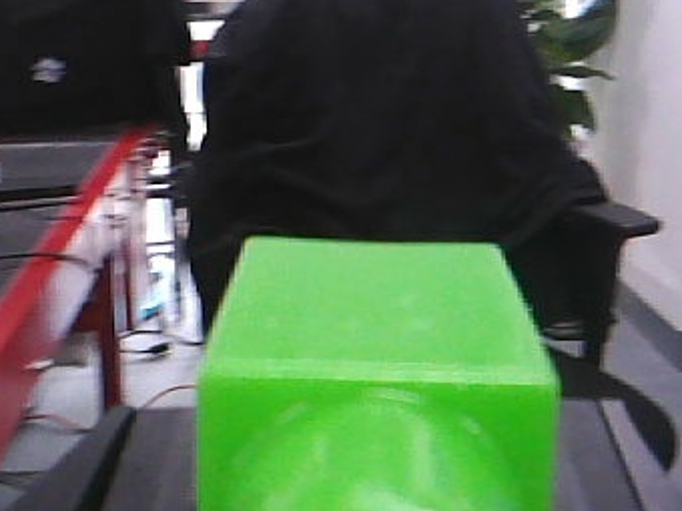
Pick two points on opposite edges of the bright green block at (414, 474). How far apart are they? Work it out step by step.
True span ≈ 3.1 cm
Edges: (196, 473), (553, 476)
Apparent span = √((553 - 196)² + (476 - 473)²) = 357 px
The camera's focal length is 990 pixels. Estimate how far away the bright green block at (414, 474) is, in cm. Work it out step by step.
Depth = focal length × true span / apparent span = 990 × 3.1 / 357 = 8.6 cm
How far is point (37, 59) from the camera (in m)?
2.103
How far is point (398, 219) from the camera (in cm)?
156.0
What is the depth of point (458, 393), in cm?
8.7
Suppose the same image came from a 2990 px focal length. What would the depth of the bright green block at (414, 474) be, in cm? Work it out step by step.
Depth = focal length × true span / apparent span = 2990 × 3.1 / 357 = 26.0 cm
